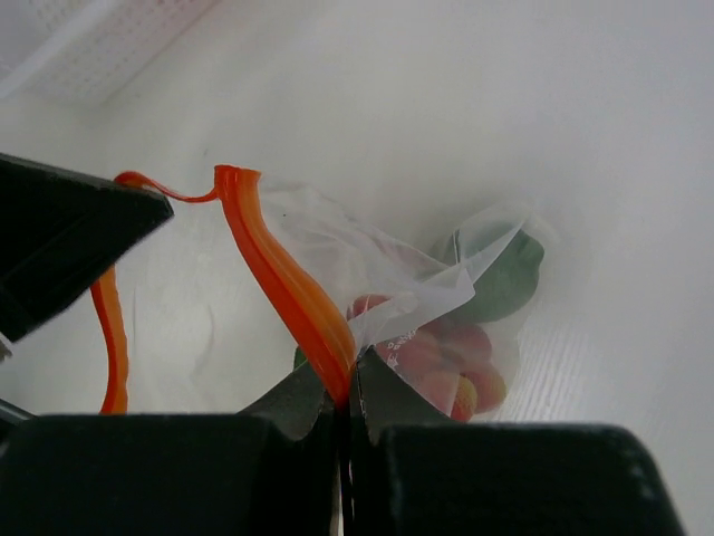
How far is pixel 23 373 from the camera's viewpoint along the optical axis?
0.389 metres

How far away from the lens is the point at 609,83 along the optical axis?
329mm

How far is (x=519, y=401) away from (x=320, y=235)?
0.197 metres

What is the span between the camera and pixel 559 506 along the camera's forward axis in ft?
0.096

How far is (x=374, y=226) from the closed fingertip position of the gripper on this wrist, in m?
0.208

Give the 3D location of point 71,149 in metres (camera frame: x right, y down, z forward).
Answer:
(-0.260, -0.112, 0.394)

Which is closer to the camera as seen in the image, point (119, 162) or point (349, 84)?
point (349, 84)

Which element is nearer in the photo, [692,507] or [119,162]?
[692,507]

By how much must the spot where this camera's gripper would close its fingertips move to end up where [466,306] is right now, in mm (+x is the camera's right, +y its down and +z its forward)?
(90, 7, 193)

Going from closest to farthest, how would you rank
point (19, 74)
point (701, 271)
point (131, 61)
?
point (19, 74), point (701, 271), point (131, 61)

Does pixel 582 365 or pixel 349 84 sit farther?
pixel 349 84

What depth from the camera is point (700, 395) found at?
308mm

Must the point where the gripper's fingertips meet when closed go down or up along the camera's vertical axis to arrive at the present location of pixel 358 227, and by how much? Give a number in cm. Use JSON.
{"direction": "up", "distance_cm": 5.6}

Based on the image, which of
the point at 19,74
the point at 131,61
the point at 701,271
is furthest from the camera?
the point at 131,61

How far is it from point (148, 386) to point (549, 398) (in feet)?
1.062

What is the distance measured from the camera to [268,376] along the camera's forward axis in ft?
1.164

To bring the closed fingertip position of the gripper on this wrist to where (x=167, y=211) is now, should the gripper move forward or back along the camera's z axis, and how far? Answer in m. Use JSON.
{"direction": "forward", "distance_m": 0.055}

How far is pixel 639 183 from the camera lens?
1.057 feet

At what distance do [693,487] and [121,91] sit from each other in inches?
21.87

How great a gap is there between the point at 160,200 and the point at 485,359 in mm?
252

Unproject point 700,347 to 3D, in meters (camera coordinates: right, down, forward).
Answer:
(0.246, 0.054, 0.310)

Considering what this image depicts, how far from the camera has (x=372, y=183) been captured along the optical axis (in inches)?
13.84

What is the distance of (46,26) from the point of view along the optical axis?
39.8cm

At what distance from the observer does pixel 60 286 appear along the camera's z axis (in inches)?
6.69

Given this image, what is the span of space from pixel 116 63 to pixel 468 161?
0.958ft

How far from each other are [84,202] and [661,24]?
40.4 centimetres

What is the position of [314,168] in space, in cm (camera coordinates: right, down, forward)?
(-3.5, -8.5, 35.9)
